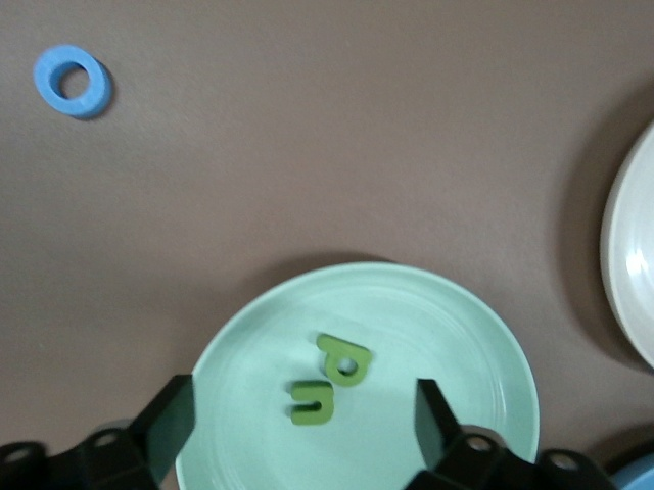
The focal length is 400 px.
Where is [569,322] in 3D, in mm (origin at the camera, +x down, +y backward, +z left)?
(45, -242, -147)

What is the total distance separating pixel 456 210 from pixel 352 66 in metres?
0.098

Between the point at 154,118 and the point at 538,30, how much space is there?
21.5cm

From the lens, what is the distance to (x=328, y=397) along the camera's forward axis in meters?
0.221

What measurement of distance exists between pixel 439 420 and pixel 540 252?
0.155 m

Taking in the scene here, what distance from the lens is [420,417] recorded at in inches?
5.55

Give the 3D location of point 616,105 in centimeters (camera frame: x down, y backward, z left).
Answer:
(-8.4, -22.8, -16.7)

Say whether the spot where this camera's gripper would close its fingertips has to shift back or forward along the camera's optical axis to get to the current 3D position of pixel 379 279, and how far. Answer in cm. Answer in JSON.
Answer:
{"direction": "forward", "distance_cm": 4.6}

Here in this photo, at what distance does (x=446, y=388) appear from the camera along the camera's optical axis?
23.3 centimetres

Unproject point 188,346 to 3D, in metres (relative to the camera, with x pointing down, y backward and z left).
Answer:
(0.055, -0.222, 0.080)

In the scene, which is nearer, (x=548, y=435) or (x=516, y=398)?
(x=516, y=398)

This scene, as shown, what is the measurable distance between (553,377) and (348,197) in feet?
0.559

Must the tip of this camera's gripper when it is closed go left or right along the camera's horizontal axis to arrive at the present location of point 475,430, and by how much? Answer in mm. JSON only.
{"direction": "right", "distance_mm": 64}

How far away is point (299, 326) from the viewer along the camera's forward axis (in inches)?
8.62

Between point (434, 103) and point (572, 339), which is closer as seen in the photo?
point (434, 103)

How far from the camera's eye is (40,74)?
0.630ft

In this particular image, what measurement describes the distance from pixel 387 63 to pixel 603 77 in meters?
0.126

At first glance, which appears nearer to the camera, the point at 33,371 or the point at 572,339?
the point at 33,371

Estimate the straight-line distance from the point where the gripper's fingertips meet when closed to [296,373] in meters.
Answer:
0.061

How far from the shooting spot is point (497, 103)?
22.2cm

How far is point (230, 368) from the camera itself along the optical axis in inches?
8.41

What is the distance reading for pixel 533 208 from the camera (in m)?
0.231

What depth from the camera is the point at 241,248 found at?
0.218m

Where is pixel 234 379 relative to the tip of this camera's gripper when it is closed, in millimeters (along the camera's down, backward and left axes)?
(9, -52, 42)

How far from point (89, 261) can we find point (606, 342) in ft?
1.013
